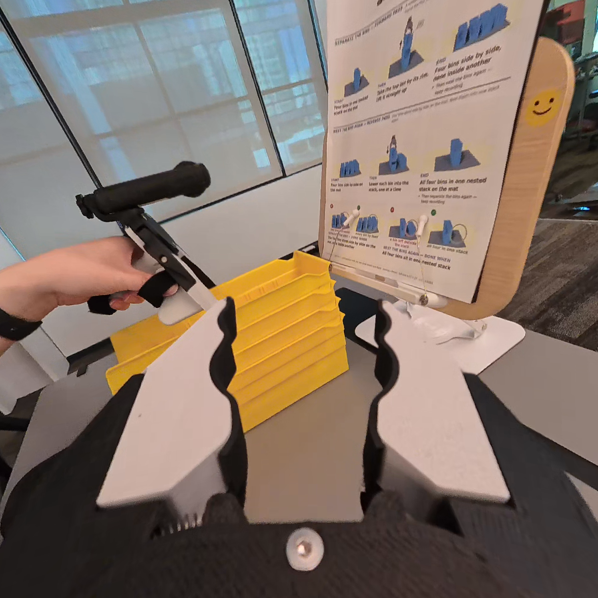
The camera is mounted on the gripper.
the wooden stand near (540,153) camera depth ... 25.9cm
sensor-to-point (76,374) distance ... 76.5cm
depth at point (535,423) ... 32.7cm
depth reading for point (356,201) ... 46.6cm
